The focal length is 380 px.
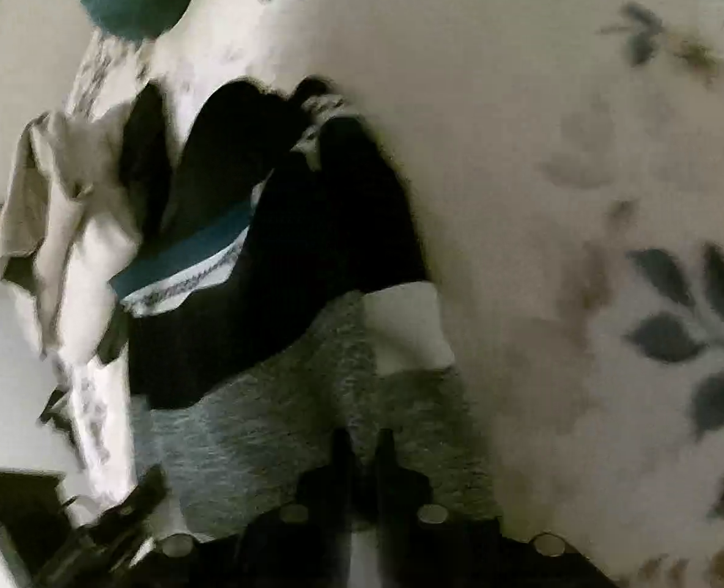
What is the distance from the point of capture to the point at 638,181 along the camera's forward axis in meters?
0.097

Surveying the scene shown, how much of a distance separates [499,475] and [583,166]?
4.90 inches

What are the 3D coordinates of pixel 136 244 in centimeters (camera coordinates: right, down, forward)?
(-18.8, -4.7, 26.5)

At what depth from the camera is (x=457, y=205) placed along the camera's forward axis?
139 millimetres

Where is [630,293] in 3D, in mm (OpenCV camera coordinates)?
(92, -3, 101)

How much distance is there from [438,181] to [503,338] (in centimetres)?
6.8

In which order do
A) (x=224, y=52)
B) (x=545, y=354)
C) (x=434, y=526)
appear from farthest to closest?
1. (x=224, y=52)
2. (x=545, y=354)
3. (x=434, y=526)

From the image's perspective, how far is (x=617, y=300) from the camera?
104mm

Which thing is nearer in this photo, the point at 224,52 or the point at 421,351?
the point at 421,351

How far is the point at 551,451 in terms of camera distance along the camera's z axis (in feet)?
0.382

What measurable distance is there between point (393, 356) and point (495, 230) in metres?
0.063

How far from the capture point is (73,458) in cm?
110.0

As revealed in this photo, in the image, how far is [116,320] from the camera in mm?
342

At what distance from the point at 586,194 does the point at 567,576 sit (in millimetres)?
119

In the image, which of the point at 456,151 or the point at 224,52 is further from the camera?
the point at 224,52

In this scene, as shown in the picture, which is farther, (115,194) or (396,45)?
(115,194)

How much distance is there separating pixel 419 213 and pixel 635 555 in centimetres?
17.3

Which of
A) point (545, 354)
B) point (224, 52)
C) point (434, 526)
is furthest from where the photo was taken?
point (224, 52)

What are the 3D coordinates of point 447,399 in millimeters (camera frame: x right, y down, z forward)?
(34, 41, 137)

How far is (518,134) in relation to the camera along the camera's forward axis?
4.84 inches

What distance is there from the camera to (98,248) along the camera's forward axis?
10.08 inches

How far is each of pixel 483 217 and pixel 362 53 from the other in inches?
4.42

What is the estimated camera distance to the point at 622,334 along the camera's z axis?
10.3 centimetres
